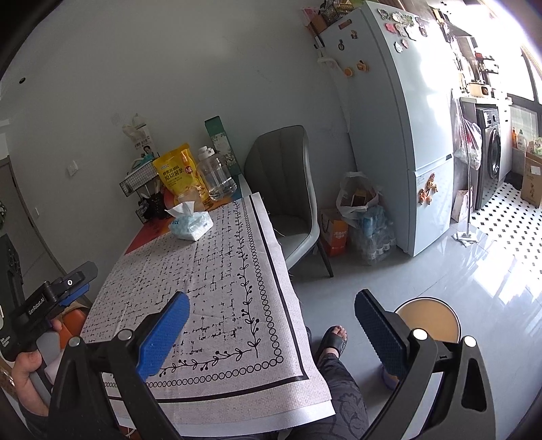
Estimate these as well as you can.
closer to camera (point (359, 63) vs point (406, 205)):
Point (359, 63)
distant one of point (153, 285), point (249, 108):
Point (249, 108)
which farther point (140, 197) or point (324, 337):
Point (140, 197)
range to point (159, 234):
80 cm
